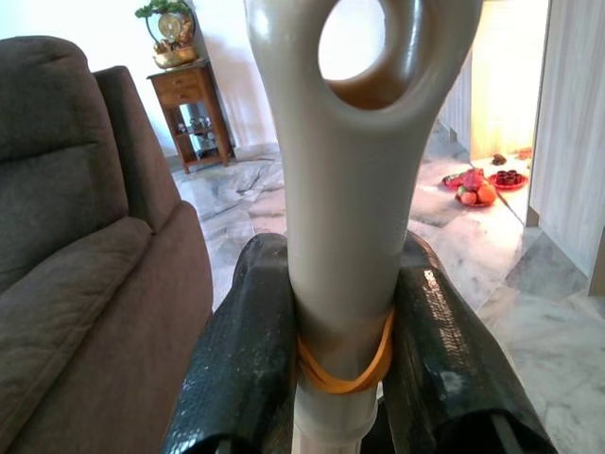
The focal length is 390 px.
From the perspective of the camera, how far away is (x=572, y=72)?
3.368ft

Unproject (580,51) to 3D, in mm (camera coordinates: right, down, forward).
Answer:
(694, -442, 975)

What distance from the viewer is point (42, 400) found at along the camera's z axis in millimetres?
518

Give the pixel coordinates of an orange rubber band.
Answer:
(344,385)

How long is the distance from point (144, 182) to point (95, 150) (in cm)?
12.6

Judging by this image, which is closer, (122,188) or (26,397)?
(26,397)

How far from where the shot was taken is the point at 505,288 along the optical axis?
3.847 feet

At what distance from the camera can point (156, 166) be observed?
960mm

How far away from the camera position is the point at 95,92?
844 mm

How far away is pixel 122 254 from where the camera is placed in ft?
2.616

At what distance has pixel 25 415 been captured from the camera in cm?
48.9

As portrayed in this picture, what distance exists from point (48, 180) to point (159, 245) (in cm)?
26.3

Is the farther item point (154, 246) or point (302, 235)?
point (154, 246)

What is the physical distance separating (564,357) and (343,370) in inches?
43.03

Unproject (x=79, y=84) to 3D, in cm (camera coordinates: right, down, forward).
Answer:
(-48.7, -30.2, 81.8)

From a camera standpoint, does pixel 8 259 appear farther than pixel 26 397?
Yes

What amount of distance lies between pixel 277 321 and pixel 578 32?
1257mm

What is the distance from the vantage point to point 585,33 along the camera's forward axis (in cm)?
95.2
